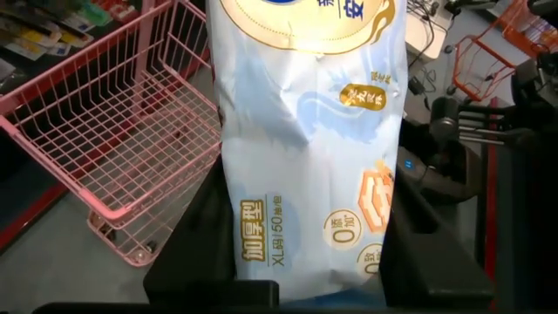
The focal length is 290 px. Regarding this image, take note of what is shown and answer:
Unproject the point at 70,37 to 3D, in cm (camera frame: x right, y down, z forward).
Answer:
(-59.9, -36.3, 84.3)

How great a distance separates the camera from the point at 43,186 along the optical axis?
1020 mm

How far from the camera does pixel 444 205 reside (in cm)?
159.7

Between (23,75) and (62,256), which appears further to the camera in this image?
(62,256)

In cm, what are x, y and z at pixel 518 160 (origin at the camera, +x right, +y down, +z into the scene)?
(145.8, 0.3, 169.4)

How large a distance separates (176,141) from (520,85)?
55.70 inches

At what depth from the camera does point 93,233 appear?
43.18 inches

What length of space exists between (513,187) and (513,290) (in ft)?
1.911

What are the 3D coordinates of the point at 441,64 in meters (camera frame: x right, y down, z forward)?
(1.302, -0.748, 2.206)

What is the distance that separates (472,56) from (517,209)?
1402 millimetres

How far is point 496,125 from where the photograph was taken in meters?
1.302

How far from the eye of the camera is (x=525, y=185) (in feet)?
5.224

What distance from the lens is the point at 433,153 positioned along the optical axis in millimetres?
1445

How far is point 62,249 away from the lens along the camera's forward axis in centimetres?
104.6

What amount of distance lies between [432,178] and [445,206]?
337 mm

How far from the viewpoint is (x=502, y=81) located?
90.94 inches

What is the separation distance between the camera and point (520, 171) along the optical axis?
1656mm

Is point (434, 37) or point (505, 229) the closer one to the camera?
point (434, 37)

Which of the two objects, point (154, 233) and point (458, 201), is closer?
point (154, 233)

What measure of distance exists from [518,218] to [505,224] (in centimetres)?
6.8

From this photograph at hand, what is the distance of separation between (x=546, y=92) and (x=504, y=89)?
1.561m

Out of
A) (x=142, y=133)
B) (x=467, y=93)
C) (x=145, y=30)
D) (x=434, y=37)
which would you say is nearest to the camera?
(x=145, y=30)

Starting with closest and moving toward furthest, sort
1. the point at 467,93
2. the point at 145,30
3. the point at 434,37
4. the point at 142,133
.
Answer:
the point at 145,30, the point at 434,37, the point at 142,133, the point at 467,93
